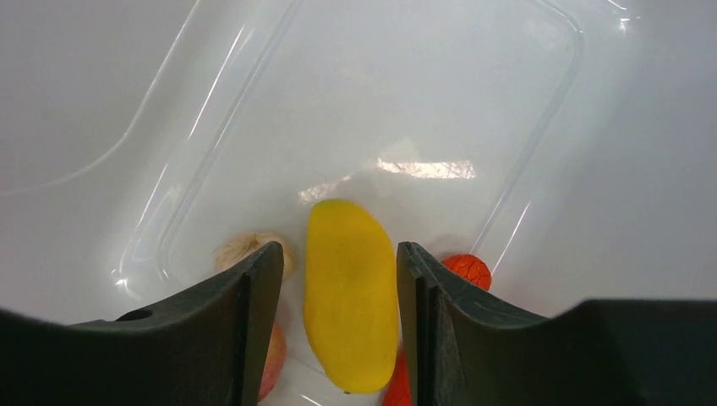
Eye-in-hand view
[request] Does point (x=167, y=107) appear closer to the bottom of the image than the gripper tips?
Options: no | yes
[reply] no
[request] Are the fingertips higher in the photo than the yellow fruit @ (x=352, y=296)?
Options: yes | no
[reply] yes
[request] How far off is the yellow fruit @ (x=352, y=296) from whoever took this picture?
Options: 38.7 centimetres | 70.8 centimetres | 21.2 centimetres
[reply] 21.2 centimetres
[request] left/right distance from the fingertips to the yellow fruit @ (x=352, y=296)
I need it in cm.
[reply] Right by 0.5 centimetres
